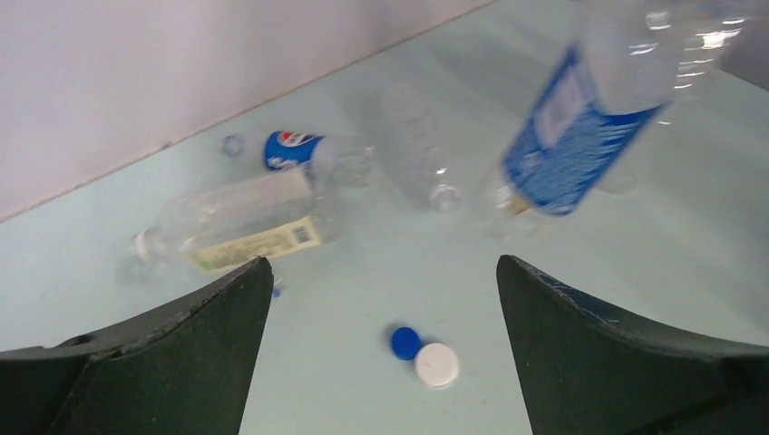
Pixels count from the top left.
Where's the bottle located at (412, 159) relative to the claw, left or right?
right
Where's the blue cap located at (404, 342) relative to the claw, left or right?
right
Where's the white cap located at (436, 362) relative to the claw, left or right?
right
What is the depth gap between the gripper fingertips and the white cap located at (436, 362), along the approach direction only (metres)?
The white cap located at (436, 362) is 0.044 metres ahead.
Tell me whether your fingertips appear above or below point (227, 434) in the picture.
In the picture, the fingertips are above point (227, 434).
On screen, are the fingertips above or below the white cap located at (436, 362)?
The fingertips appear above the white cap located at (436, 362) in the picture.
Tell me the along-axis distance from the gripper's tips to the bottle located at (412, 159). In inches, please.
Estimated 11.2 inches.
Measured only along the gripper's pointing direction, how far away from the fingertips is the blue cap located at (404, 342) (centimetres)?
6.5 centimetres in the pointing direction.
